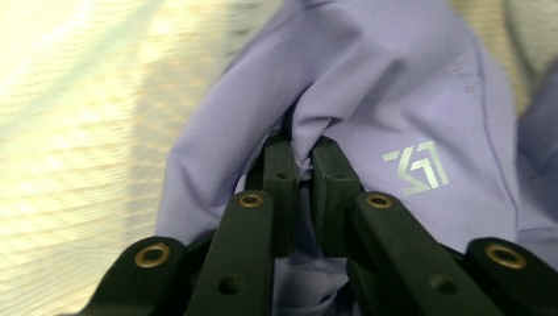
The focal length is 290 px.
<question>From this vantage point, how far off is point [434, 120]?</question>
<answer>About 11.9 centimeters from the camera.</answer>
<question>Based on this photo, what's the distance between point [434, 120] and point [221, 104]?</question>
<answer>That's roughly 8.7 centimeters.</answer>
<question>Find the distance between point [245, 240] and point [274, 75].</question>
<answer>Approximately 5.8 centimeters.</answer>
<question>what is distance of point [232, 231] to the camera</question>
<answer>6.2 centimeters or so.</answer>
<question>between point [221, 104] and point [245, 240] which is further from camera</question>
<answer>Probably point [221, 104].</answer>
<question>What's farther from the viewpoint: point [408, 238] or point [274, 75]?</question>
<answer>Point [274, 75] is farther.</answer>
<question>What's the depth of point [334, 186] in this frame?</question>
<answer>Estimated at 7.7 centimeters.</answer>
